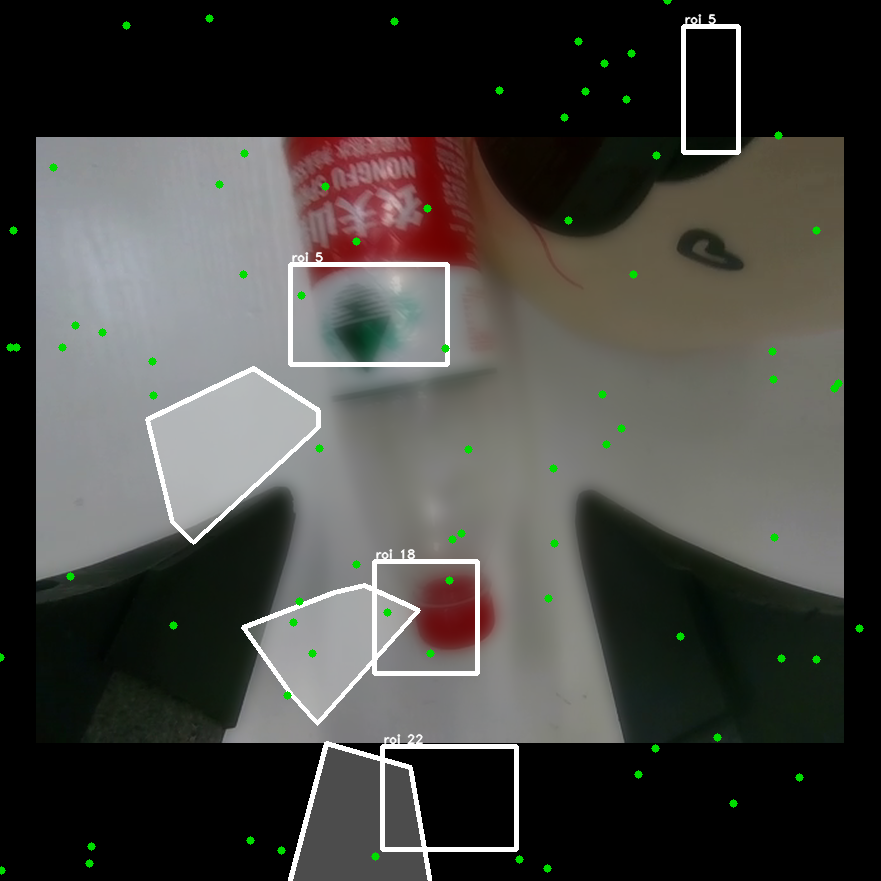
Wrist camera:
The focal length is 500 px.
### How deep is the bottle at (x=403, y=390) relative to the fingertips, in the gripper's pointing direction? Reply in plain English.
Close to 3.2 centimeters.

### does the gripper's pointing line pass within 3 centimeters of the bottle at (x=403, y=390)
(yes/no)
yes

